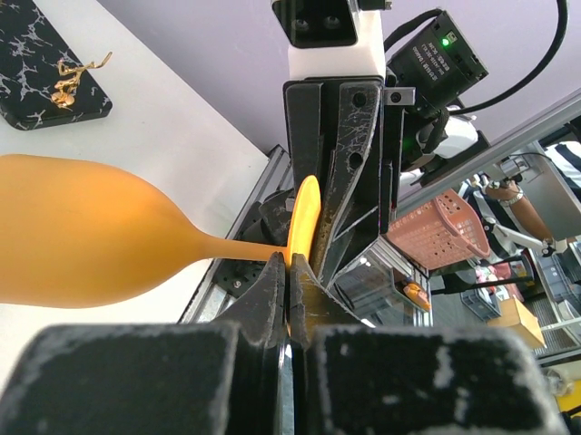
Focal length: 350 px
The distance between the lens and point (x=336, y=44) is 19.4 cm.
The distance of point (x=373, y=159) from point (x=232, y=120) is about 65.4 cm.
The depth gap between point (x=81, y=141) and the farther point (x=232, y=120) is 32.0 cm.
In camera coordinates, point (x=356, y=412) has a depth of 3.0 cm.
Comparing point (x=373, y=159) with point (x=405, y=139), the object at greater depth is point (x=405, y=139).
Point (x=379, y=91) lies at roughly 18.6 cm from the camera.
The distance from point (x=336, y=44) to point (x=379, y=91) is 3.7 cm.
